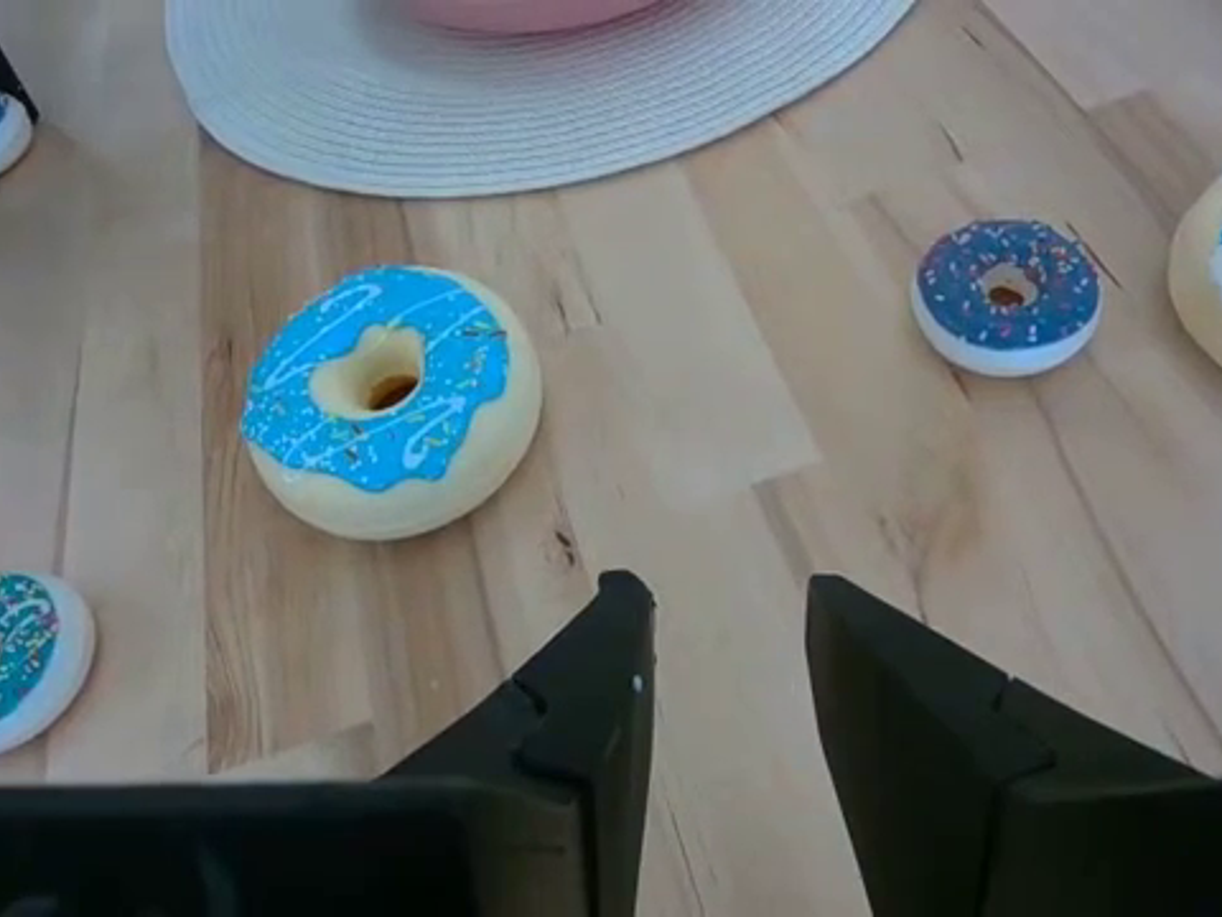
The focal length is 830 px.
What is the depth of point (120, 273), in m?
0.302
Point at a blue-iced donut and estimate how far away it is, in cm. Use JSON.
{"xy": [1009, 291], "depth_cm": 22.5}
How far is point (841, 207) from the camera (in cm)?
26.7
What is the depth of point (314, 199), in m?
0.307
